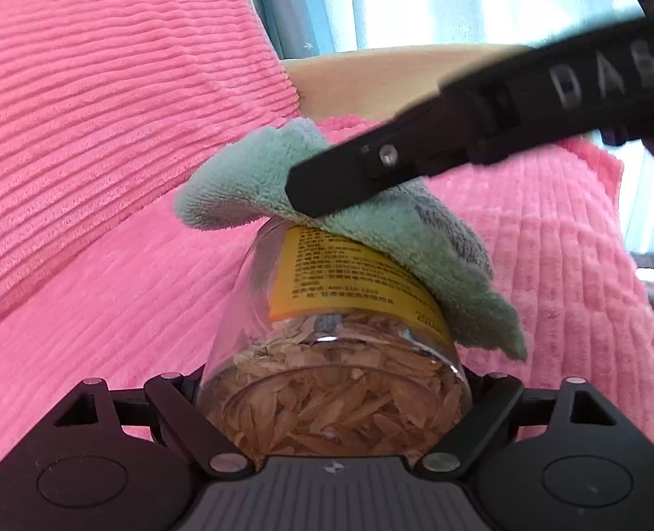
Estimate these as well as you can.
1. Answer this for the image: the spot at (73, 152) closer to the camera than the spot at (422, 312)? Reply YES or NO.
NO
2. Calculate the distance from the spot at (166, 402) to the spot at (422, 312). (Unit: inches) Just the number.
2.7
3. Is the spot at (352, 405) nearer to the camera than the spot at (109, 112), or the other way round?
spot at (352, 405)
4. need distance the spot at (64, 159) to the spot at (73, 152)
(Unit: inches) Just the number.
0.5
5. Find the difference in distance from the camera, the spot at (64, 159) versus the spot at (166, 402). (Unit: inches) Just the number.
8.4
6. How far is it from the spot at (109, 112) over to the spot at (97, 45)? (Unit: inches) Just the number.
3.8
